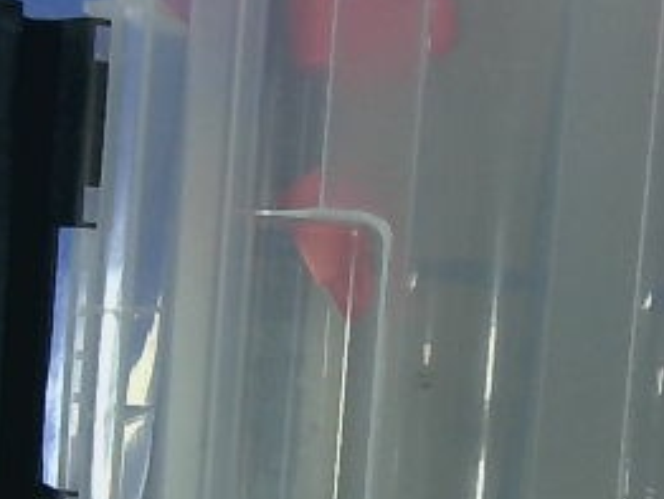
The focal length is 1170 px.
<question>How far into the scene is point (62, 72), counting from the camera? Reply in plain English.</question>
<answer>Seen from the camera, point (62, 72) lies at a depth of 305 mm.</answer>
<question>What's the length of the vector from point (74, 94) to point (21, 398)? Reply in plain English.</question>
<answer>Straight-line distance, point (74, 94) to point (21, 398): 77 mm.</answer>
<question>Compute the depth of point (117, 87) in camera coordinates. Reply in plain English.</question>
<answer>In camera coordinates, point (117, 87) has a depth of 304 mm.</answer>
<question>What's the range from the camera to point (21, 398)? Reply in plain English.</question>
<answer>The depth of point (21, 398) is 301 mm.</answer>
